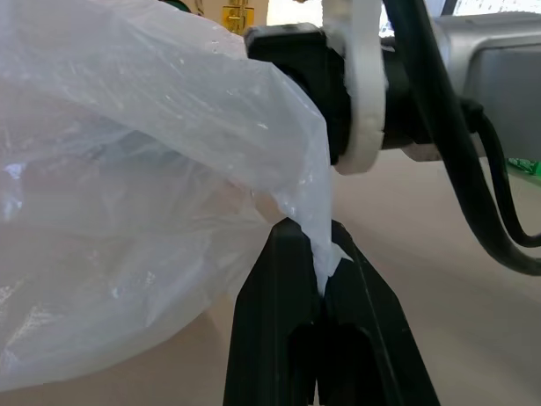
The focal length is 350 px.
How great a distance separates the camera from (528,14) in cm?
13.7

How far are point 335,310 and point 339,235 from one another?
1.7 cm

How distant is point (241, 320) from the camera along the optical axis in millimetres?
61

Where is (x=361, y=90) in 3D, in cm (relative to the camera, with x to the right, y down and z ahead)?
(2.6, -3.2, 9.9)

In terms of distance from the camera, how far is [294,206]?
0.252 feet

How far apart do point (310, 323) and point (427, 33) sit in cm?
6.6

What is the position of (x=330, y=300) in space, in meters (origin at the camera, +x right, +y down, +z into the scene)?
(0.011, 0.018, 0.064)

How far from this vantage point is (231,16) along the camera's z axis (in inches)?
16.71

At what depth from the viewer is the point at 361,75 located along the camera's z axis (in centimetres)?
9.8

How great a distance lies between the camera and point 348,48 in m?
0.10

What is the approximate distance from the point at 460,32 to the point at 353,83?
6.8 centimetres

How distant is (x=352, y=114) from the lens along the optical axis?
0.10 meters

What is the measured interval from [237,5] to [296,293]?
17.66 inches

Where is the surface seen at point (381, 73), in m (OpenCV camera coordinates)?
(0.032, -0.037, 0.099)

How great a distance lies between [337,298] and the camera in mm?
63

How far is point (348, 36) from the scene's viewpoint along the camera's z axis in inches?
3.82
